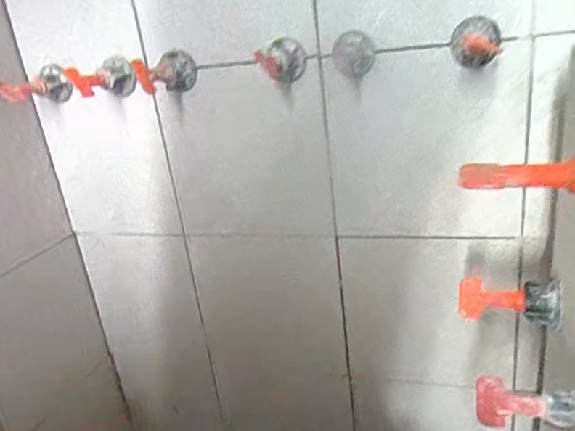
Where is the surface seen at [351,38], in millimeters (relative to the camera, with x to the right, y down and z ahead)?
(46, -128, 343)

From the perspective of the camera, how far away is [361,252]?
0.42 metres

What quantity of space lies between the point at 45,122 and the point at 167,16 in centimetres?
15.6

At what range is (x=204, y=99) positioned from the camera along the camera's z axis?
407 mm

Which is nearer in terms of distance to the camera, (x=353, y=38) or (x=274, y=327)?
(x=353, y=38)

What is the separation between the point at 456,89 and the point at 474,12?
52mm

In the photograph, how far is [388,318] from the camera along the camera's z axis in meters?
0.44

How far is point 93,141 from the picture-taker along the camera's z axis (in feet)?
1.58

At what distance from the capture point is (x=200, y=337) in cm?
49.3

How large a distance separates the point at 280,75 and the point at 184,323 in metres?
0.27

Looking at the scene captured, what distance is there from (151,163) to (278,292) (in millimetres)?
182

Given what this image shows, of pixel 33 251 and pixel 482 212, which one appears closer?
pixel 482 212

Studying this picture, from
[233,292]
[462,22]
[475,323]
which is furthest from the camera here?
[233,292]

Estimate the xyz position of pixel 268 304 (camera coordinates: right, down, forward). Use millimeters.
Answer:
(-17, 86, 464)

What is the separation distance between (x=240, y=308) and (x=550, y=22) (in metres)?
0.35

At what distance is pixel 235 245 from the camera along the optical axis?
1.475 ft

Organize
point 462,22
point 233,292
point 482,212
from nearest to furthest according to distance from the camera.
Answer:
1. point 462,22
2. point 482,212
3. point 233,292

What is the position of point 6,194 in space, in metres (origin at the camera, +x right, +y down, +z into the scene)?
(-0.239, -0.018, 0.423)

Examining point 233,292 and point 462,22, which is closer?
point 462,22

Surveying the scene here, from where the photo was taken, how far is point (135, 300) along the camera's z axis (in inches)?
19.46

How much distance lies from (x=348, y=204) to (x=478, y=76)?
0.14 metres

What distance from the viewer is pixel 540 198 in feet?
1.16

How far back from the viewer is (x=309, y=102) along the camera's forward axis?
38.7 cm
